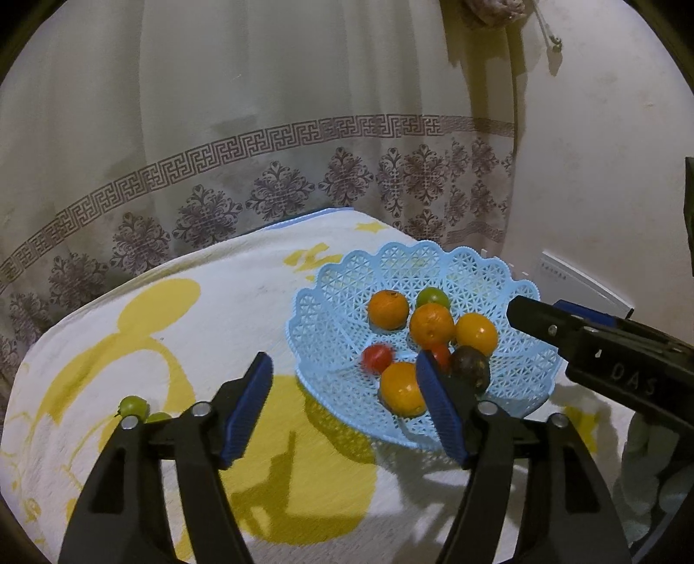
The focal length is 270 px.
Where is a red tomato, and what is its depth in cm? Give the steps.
Location: (376, 358)
Endpoints: (364, 370), (389, 345)
Apparent size = sqrt((389 - 364)^2 + (370 - 345)^2) = 35 px
Physical size: about 2.8 cm
Distance from the camera = focal length * physical size / apparent size = 270 * 2.8 / 35 = 21.6 cm
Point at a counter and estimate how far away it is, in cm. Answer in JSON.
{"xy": [207, 312], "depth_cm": 29.9}
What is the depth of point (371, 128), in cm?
48.4
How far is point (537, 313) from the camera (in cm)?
11.0
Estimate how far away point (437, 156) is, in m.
0.527
